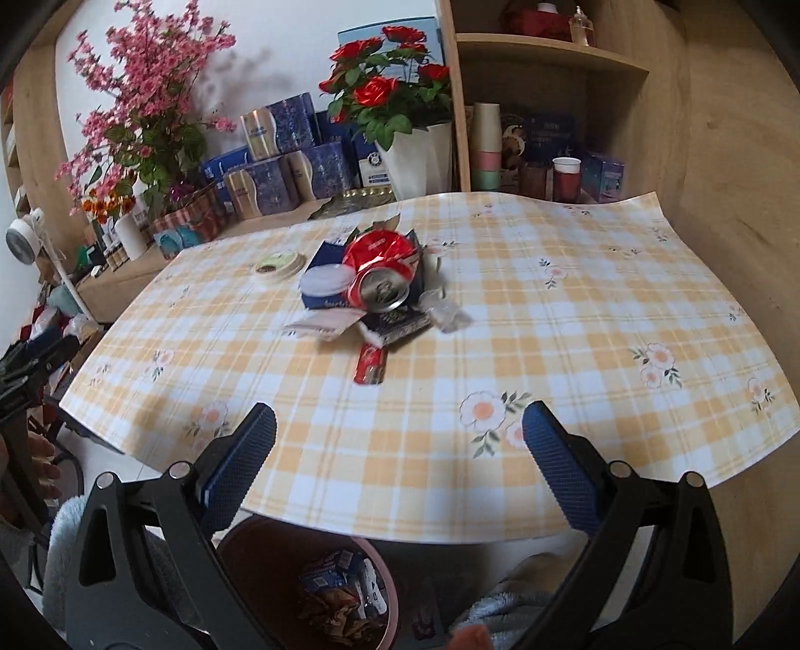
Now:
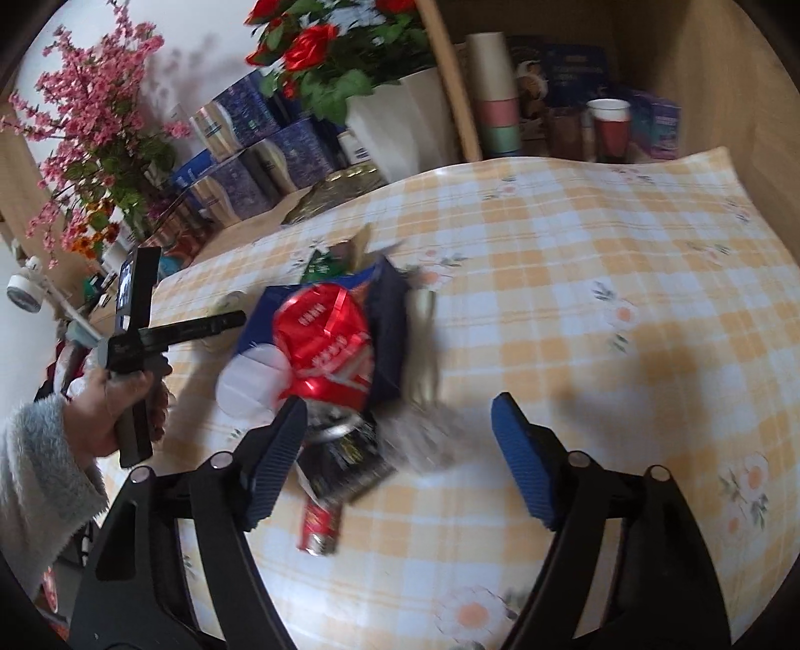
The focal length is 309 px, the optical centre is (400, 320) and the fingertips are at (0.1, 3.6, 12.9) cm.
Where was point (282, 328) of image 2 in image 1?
[352, 252]
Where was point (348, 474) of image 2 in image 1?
[397, 325]
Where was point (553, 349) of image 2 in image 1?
[512, 284]
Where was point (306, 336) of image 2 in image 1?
[370, 256]
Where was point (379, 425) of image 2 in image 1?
[413, 307]
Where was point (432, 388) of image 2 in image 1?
[442, 296]
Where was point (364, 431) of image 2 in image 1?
[404, 308]
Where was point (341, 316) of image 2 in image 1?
[398, 243]
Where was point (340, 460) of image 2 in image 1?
[389, 320]
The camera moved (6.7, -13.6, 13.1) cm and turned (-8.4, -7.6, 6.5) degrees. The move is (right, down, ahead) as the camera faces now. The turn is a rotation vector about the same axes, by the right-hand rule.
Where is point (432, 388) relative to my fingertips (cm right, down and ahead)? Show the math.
Match in image 1: (442, 296)
Lens distortion: small
Without the rotation = (442, 296) rotated by (8.4, 7.6, -6.5) degrees = (480, 241)
Parallax in y = 241 - 388 = -147 px
Pixels from centre = 241 - 320 = -79 px
Depth = (focal length × move down - pixels from centre × move ahead) / parallax = (309 × (-13.6) - (-79) × 13.1) / (-147) = (-4202.4 - (-1034.9)) / (-147) = -3167.5 / (-147) = 21.5 cm
Right of the camera = (x - centre x) × depth / focal length = (432 - 400) × 21.5 / 309 = 2.2 cm
Down from the camera = (y - centre y) × depth / focal length = (388 - 320) × 21.5 / 309 = 4.7 cm
From the fingertips = (right, down, depth) - fingertips = (2.2, 4.7, 21.5) - (0.1, 3.6, 12.9) = (2.1, 1.1, 8.6) cm
Would closing now pinch that exact spot? no
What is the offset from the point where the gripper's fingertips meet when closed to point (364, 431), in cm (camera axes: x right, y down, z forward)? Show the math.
Match in image 1: (404, 308)
Lens distortion: small
Without the rotation = (404, 308) rotated by (8.4, 7.6, -6.5) degrees = (442, 259)
Parallax in y = 259 - 431 = -172 px
Pixels from centre = 259 - 320 = -61 px
Depth = (focal length × move down - pixels from centre × move ahead) / parallax = (309 × (-13.6) - (-61) × 13.1) / (-172) = (-4202.4 - (-799.1)) / (-172) = -3403.3 / (-172) = 19.8 cm
Right of the camera ≈ -2.4 cm
Down from the camera ≈ 7.4 cm
From the fingertips = (right, down, depth) - fingertips = (-2.4, 7.4, 19.8) - (0.1, 3.6, 12.9) = (-2.5, 3.8, 6.9) cm
Would closing now pinch that exact spot? no
